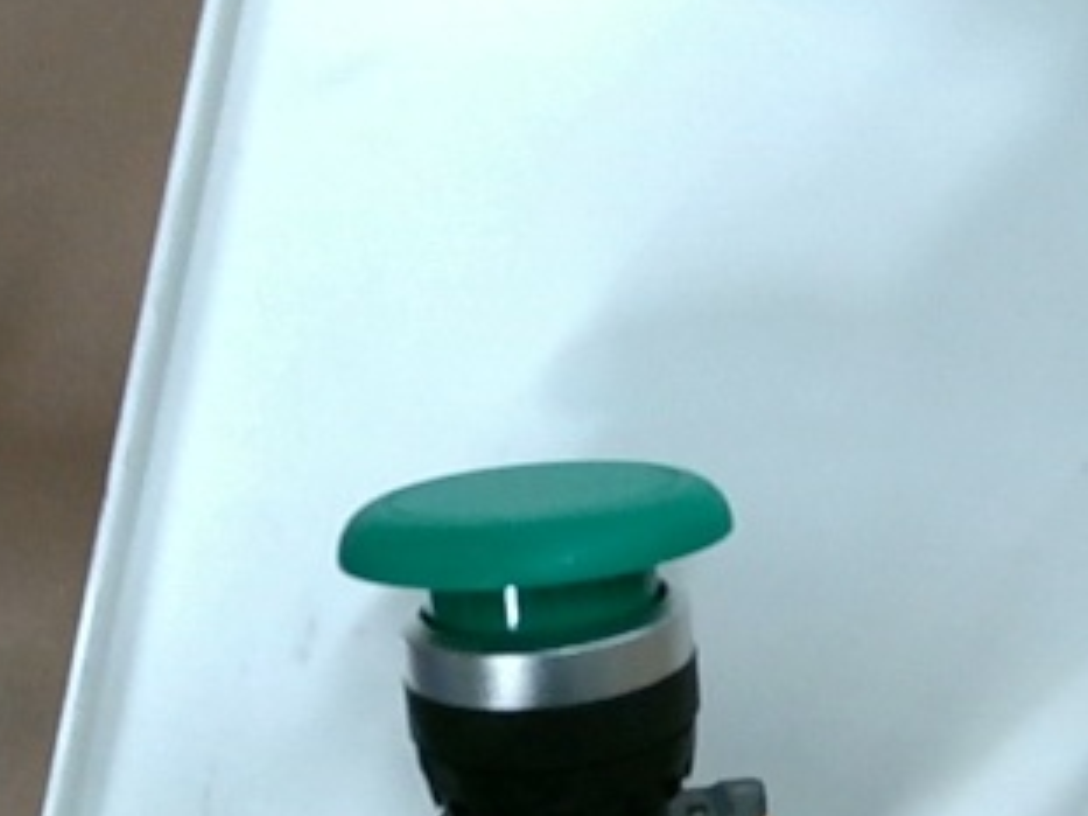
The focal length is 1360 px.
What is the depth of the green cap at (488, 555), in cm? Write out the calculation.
Physical span ≈ 3.4 cm
Edges: (341, 555), (687, 555)
Apparent span = 687 − 341 = 346 px
Depth = focal length × physical span ÷ apparent span = 1360 × 3.4 ÷ 346 = 13.4 cm
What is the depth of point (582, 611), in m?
0.132
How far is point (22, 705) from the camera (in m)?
0.260
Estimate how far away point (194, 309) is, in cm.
23.6
